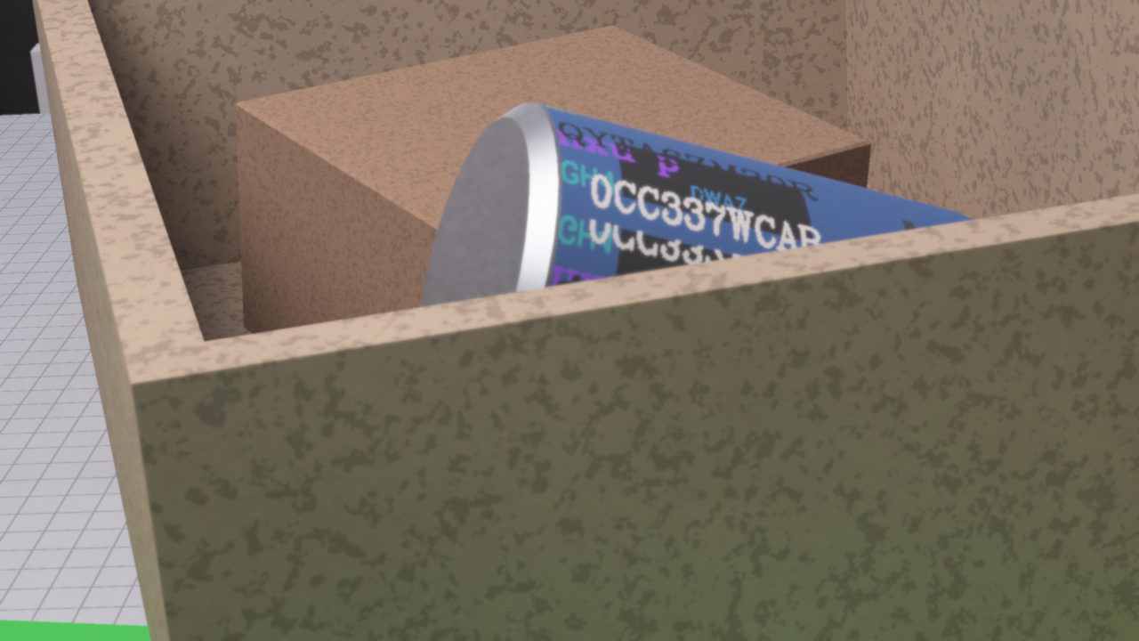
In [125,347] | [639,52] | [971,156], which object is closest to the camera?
[125,347]

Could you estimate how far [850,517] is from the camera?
1.365ft

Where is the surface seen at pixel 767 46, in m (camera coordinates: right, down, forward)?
(0.072, -0.100, 0.799)

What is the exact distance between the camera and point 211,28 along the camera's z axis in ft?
2.432

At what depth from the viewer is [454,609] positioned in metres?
0.400

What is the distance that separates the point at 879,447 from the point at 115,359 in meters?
0.153

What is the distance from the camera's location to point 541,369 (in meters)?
0.388

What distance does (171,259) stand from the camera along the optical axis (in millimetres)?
425

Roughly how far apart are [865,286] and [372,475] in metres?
0.096

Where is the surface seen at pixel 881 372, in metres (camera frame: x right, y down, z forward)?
(0.058, 0.010, 0.407)

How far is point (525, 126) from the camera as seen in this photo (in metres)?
0.440

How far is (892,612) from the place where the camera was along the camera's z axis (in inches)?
16.79

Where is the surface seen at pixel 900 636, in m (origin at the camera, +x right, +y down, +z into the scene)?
(0.065, 0.062, 0.429)

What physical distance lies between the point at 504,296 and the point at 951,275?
83 millimetres

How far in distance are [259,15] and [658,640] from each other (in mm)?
388

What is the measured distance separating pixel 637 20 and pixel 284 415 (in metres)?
0.429

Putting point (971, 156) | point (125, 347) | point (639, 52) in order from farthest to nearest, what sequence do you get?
point (971, 156)
point (639, 52)
point (125, 347)

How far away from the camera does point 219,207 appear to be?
2.505 feet

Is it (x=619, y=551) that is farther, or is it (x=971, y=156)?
(x=971, y=156)

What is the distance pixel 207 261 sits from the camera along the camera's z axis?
0.769m

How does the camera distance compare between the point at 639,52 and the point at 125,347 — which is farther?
the point at 639,52

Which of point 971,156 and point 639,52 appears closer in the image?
point 639,52

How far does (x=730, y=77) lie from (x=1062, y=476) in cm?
39.3
